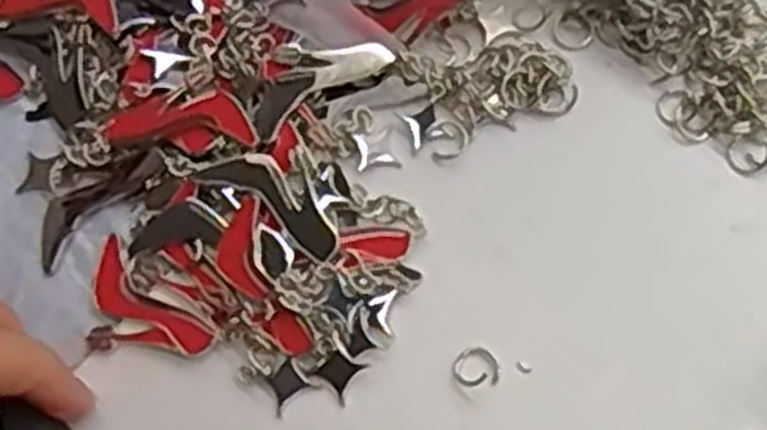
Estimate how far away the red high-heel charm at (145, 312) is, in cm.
28.8
